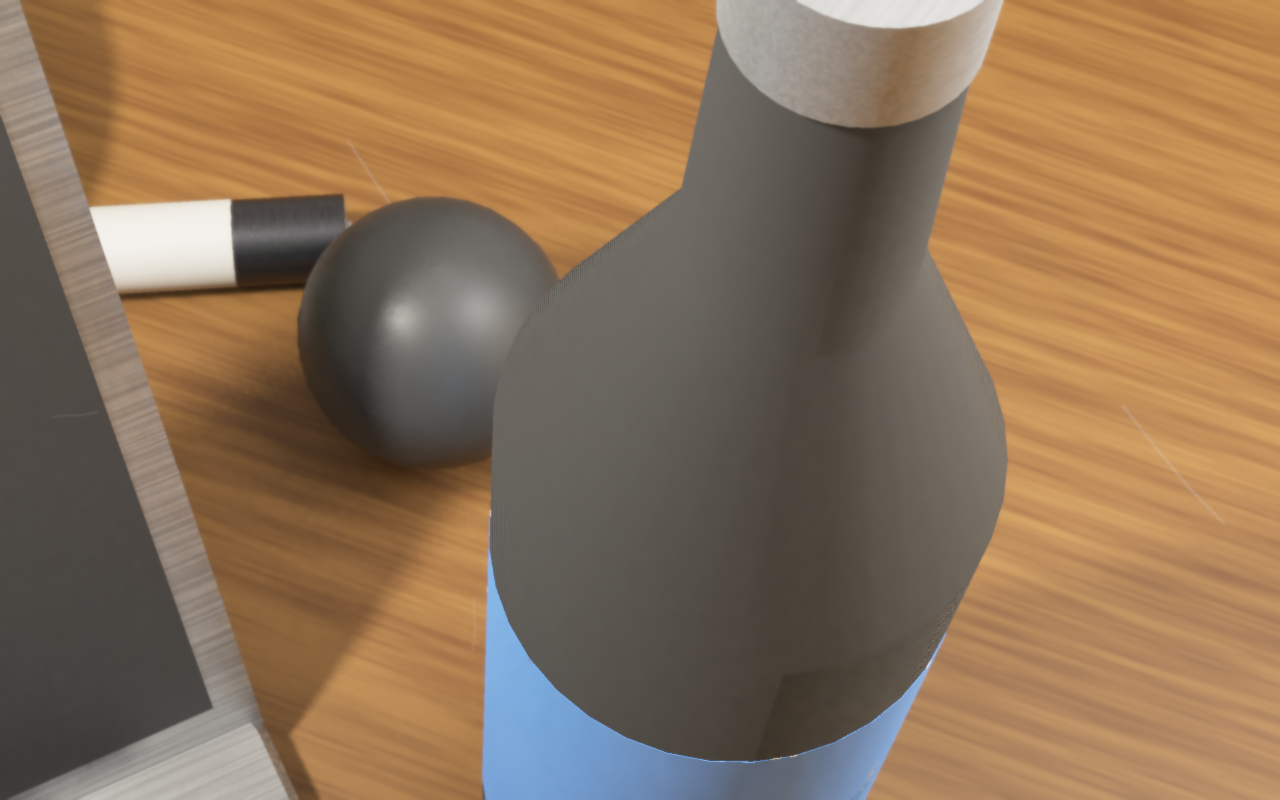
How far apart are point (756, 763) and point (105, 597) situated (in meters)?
0.16

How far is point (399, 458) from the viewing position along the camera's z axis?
19.85 inches

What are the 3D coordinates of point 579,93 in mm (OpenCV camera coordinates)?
(-16, -79, 588)

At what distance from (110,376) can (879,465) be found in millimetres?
180

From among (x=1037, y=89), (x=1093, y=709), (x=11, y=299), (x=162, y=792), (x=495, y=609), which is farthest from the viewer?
(x=1037, y=89)

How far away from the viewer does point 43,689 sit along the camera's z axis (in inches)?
17.93

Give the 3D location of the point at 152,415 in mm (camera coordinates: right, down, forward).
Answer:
(-92, 3, 430)

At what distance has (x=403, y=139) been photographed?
578mm

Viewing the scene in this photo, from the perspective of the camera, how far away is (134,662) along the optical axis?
1.517 ft

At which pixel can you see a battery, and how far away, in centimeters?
[218,241], 53.6 centimeters

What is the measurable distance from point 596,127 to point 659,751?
268 mm

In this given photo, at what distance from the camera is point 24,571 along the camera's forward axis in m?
0.44

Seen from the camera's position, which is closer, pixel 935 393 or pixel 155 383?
pixel 935 393

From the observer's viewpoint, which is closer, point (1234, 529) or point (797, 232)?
point (797, 232)

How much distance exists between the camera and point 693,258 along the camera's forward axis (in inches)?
10.92

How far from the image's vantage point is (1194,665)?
0.52 meters

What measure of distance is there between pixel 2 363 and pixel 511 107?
20.7 cm

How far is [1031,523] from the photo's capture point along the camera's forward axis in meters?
0.54
